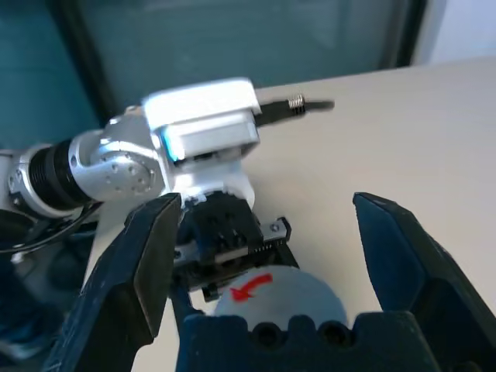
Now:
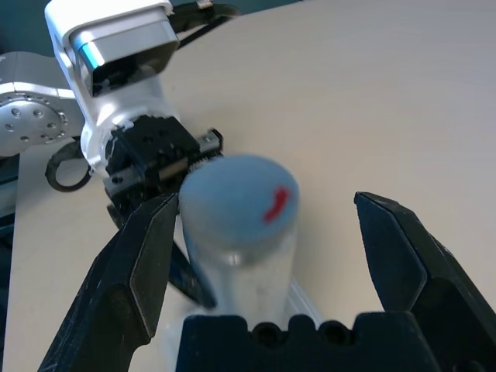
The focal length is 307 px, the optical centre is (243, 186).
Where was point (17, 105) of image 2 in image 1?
[117, 162]
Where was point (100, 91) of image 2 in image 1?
[184, 163]
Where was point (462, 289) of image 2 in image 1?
on the gripper
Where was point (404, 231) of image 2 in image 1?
on the gripper
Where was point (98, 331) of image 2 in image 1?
on the gripper
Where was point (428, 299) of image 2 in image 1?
on the gripper
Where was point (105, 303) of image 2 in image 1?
on the gripper
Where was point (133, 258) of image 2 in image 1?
on the gripper
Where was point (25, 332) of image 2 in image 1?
hidden
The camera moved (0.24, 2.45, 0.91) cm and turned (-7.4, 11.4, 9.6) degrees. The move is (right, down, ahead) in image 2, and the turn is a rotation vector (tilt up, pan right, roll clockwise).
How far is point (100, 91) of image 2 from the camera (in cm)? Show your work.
Same point in image 1: (184, 163)
Lens distortion: small
Corrected for the turn = (184, 163) rotated by (7.4, -11.4, -9.6) degrees = (109, 136)
Shift in y = 136 - 91 = 45 px
Pixels from centre = 136 - 186 = -50 px
Depth = (focal length * move down - pixels from centre * move ahead) / shift = (307 * 2.45 - (-50) * 0.91) / 45 = (752.15 - (-45.5)) / 45 = 797.65 / 45 = 17.7 cm
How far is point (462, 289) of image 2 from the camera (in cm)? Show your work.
Same point in image 1: it moves with the camera, so can't triangulate
Estimated depth ≈ 7.1 cm
